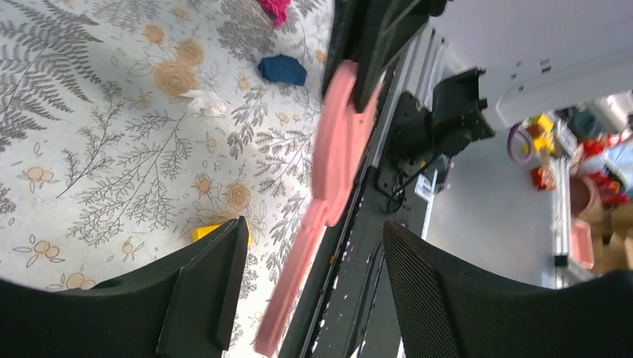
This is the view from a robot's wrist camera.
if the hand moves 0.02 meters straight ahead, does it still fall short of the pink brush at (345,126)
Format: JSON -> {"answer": true}
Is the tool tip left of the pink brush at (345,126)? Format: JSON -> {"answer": true}
